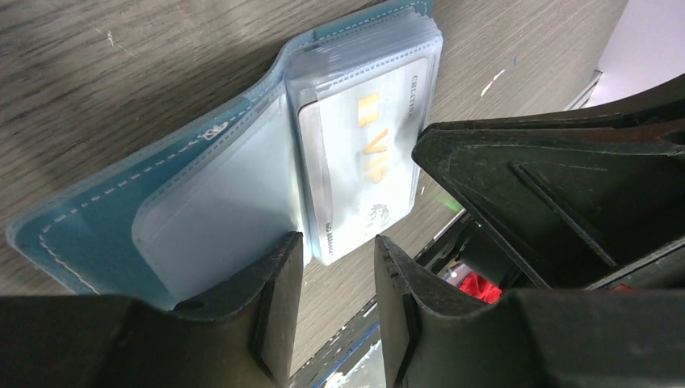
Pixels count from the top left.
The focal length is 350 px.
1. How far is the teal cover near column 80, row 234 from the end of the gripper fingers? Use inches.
I estimate 3.5 in.
